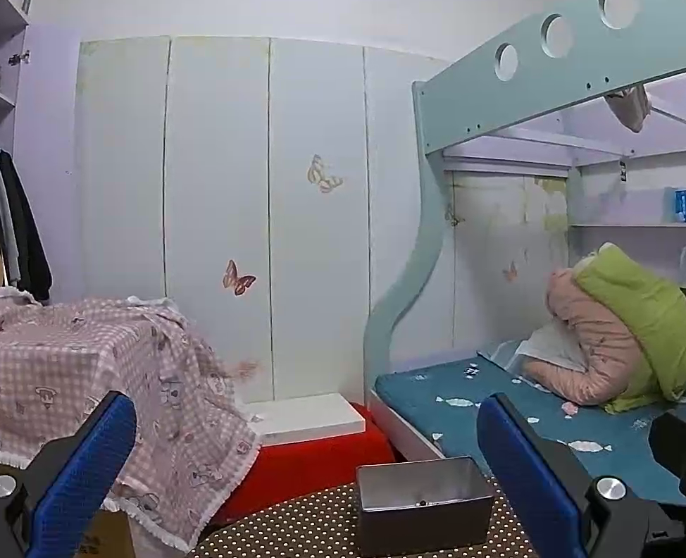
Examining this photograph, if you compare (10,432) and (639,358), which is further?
(639,358)

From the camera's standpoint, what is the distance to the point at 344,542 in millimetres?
421

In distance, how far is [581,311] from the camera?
4.585 feet

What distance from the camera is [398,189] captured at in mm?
1742

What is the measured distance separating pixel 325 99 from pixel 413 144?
16.22 inches

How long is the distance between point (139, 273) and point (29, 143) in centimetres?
66.4

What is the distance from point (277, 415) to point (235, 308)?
431mm

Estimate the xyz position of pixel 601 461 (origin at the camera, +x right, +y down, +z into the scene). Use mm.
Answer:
(715, 492, 948)

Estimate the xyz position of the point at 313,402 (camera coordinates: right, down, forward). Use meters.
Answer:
(-0.109, 0.479, 1.630)

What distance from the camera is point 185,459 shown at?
3.766ft

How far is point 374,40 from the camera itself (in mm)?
1670

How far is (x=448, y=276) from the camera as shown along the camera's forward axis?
184.0cm

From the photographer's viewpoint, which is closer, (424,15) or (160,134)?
(160,134)

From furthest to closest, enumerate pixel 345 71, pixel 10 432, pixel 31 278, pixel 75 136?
1. pixel 345 71
2. pixel 75 136
3. pixel 31 278
4. pixel 10 432

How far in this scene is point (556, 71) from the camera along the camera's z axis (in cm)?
94.1

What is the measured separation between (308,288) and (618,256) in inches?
47.73

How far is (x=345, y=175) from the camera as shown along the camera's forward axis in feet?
5.489

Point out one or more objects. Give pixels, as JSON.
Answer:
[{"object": "metal jewelry box", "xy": [422, 505]}]
